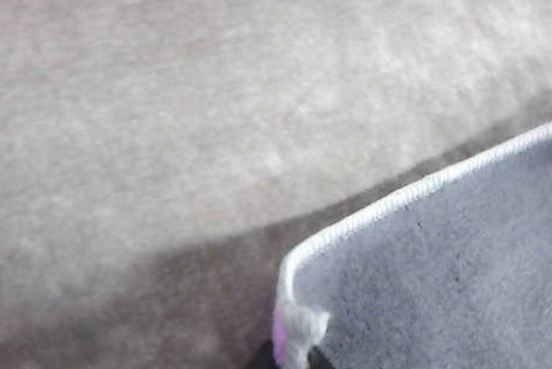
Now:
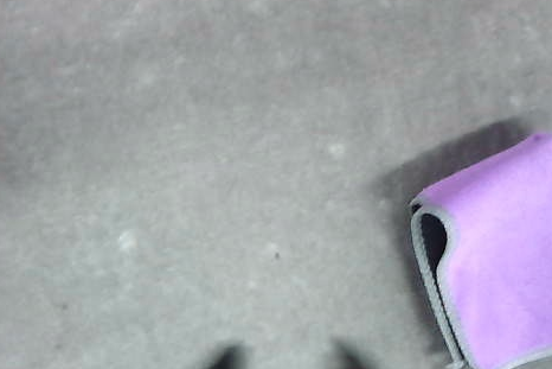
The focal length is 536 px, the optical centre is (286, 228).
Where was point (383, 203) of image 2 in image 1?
out of view
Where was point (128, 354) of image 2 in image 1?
out of view
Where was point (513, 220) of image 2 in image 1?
out of view
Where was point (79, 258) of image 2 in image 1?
out of view
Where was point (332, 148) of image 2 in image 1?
out of view
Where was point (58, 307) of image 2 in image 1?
out of view
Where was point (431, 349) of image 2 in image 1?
out of view
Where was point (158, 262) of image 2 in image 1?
out of view
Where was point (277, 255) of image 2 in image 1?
out of view
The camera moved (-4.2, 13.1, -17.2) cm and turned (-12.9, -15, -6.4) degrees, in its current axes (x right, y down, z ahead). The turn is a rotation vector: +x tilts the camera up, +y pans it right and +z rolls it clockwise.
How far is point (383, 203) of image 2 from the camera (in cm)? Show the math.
In image 1: out of view, so can't triangulate
Depth ≈ 32.1 cm
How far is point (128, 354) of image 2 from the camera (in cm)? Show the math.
In image 1: out of view, so can't triangulate
Depth ≈ 27.8 cm
